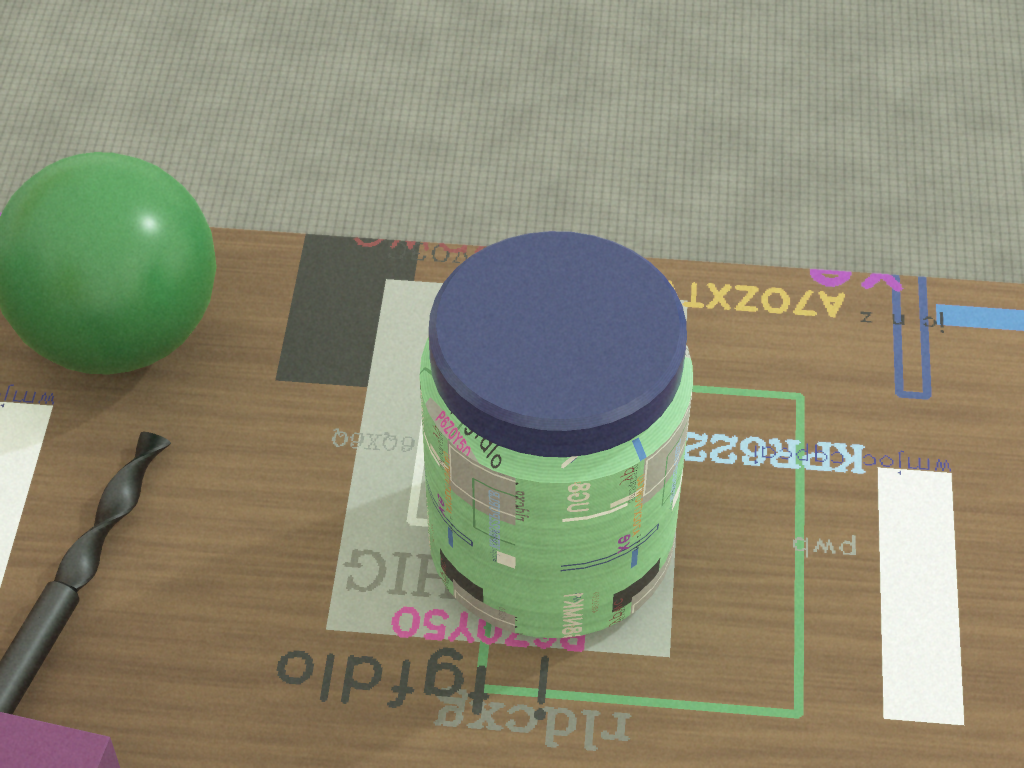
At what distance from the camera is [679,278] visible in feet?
2.13

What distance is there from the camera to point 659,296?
1.681 ft

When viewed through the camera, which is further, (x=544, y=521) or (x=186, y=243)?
(x=186, y=243)

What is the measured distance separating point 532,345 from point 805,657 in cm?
13.0

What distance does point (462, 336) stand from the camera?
0.50 metres

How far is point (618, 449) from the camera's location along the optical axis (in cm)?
50.3

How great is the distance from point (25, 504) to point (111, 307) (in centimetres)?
6.6

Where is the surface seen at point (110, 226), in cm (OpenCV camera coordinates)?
(-11.5, -4.5, 57.7)

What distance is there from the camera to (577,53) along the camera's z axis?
6.829 feet

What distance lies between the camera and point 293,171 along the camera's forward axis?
6.488ft

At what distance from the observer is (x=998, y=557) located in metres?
0.58

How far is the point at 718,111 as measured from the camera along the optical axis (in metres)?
2.03

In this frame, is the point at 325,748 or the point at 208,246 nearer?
the point at 325,748

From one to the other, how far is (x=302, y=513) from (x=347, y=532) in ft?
0.05

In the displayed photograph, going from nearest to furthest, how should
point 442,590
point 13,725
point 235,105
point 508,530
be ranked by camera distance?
1. point 13,725
2. point 508,530
3. point 442,590
4. point 235,105

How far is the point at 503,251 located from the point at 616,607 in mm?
106

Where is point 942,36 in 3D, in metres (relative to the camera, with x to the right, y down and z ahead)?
(0.447, -0.361, 2.098)
